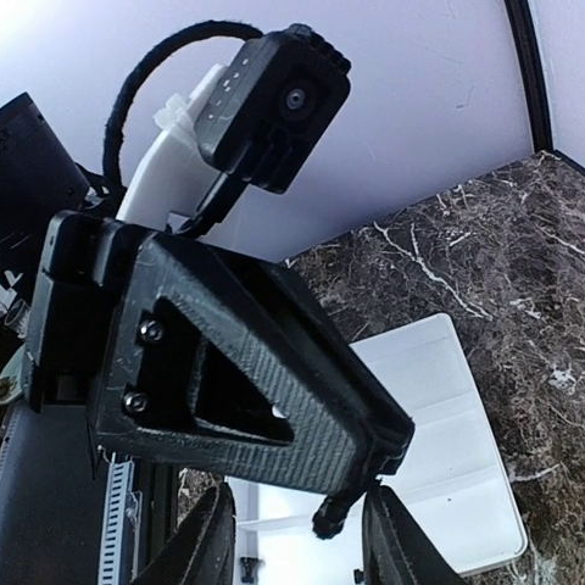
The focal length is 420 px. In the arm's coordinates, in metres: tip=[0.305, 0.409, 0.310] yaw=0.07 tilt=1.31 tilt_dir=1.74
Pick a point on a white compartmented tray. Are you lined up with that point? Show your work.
White compartmented tray: pixel (455, 463)
Going straight down, the gripper lands at: (298, 505)
Offset right in the image ≈ 0.041 m
Offset up in the image ≈ 0.124 m
Image right, in the arm's axes = (cos(yaw), sin(yaw)) = (cos(0.07), sin(0.07)) = (0.998, 0.070)
Image up, in the arm's axes = (-sin(yaw), cos(yaw)) = (-0.070, 0.998)
Move = offset right × image right + offset up × image up = 0.041 × (0.998, 0.070) + 0.124 × (-0.070, 0.998) = (0.032, 0.127) m
Target = tip + move = (0.305, 0.409) + (0.032, 0.127) = (0.337, 0.536) m
Length of the move = √(0.032² + 0.127²) = 0.131 m
Lined up (within 0.02 m)? 0.131 ≥ 0.02, so no
